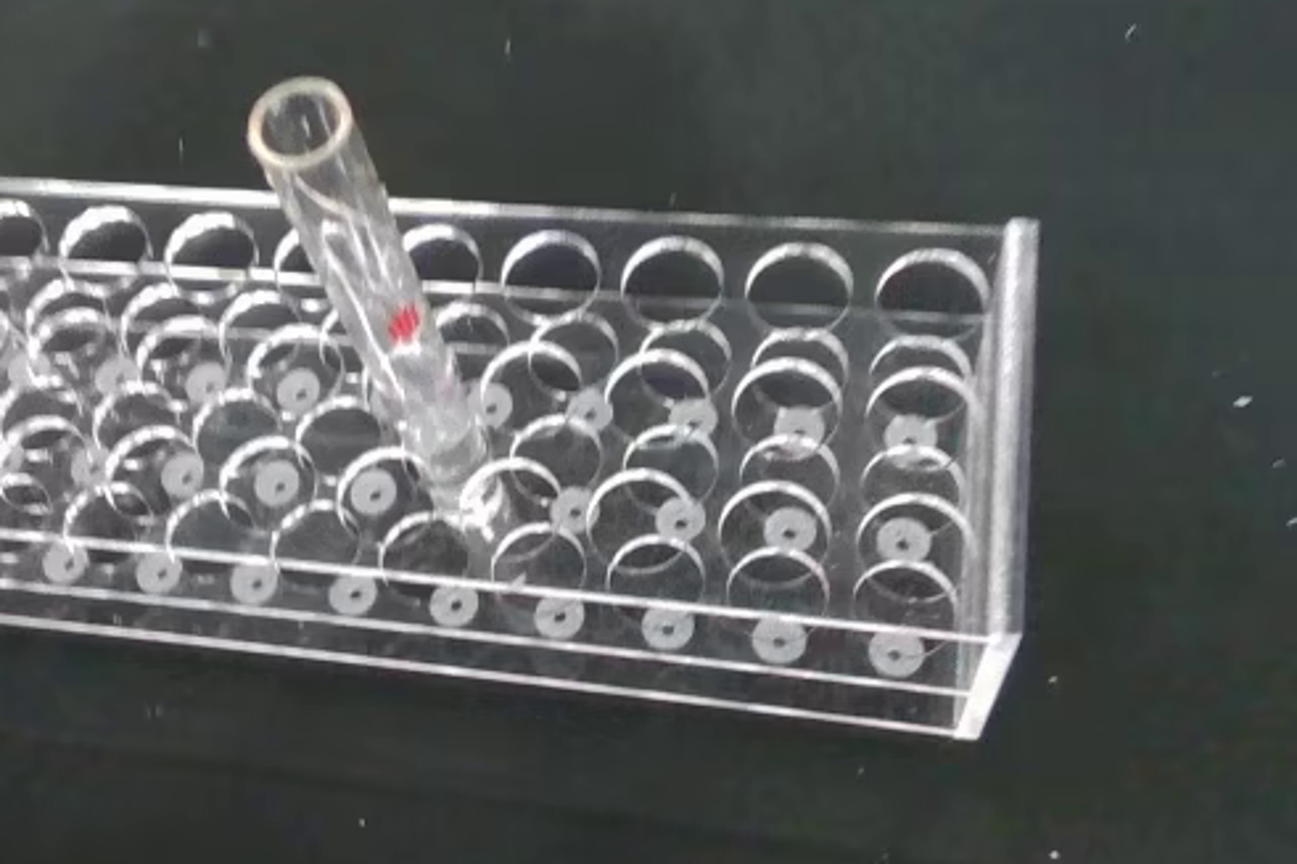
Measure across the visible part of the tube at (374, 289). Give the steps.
True size ≈ 1.4 cm
Edges: (337, 308), (413, 271)
Size in the image = √((413 − 337)² + (308 − 271)²) = 85 px
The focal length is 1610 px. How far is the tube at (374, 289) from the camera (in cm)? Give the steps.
Depth = focal length × true size / size in the image = 1610 × 1.4 / 85 = 26.5 cm
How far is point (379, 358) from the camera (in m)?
0.29
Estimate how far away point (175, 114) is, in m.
0.43
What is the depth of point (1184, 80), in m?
0.38
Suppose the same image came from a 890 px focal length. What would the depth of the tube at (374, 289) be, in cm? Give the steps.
Depth = focal length × true size / size in the image = 890 × 1.4 / 85 = 14.7 cm
